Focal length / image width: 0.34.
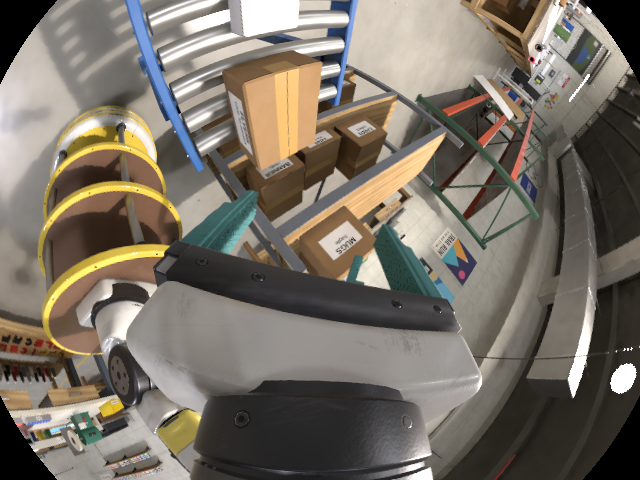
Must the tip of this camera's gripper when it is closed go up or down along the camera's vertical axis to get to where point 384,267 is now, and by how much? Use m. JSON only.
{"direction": "down", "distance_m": 0.039}

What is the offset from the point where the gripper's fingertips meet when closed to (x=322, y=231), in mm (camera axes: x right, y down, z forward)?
(10, -12, 573)

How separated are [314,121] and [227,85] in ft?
0.677

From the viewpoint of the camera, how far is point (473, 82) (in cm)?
314.5

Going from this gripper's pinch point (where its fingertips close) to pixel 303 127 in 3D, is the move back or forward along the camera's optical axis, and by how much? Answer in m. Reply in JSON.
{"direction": "forward", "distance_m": 0.237}

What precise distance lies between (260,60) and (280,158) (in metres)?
0.226

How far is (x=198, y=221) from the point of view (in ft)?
5.428

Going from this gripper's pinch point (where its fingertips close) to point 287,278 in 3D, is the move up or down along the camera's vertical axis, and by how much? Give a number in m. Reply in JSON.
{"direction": "down", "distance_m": 0.031}

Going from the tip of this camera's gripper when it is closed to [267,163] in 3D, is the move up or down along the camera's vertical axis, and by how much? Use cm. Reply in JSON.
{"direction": "up", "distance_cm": 15.1}

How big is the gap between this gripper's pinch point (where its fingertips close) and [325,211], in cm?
55.0

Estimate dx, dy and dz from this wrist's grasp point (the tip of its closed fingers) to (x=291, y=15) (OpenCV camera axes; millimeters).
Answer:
(-45, -344, 21)

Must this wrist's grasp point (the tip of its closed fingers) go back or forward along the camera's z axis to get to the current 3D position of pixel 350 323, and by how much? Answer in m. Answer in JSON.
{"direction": "back", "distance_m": 0.122}

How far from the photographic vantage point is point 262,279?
0.067 meters

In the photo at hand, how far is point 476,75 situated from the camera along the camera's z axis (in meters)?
2.877

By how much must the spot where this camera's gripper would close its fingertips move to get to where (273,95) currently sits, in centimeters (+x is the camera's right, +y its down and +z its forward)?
(-7.8, -22.9, 11.8)

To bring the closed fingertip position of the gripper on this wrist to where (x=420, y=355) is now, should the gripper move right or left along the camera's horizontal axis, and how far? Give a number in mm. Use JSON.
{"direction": "right", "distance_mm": 31}

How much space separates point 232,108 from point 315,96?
167mm

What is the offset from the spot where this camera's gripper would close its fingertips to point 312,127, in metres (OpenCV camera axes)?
(-0.016, -0.238, 0.256)

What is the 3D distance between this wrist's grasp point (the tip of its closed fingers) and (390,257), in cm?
6.9

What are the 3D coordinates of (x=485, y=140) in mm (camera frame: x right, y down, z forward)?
(2325, -1398, 2150)
